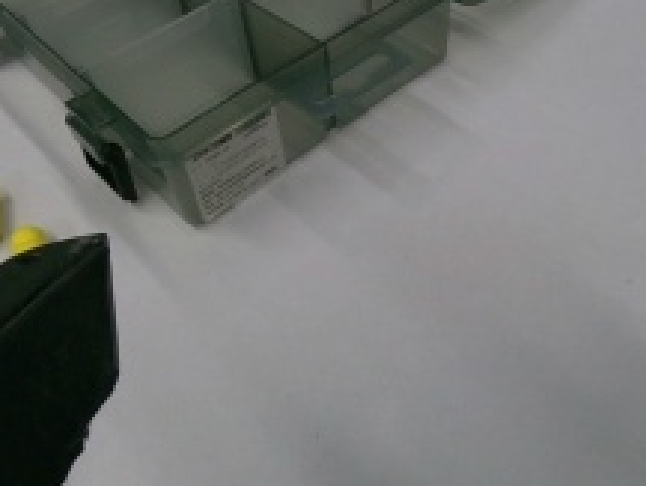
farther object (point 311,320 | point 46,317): point 311,320
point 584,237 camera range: 7.9in
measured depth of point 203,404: 7.1in
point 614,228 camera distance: 8.0in
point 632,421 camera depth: 6.5in
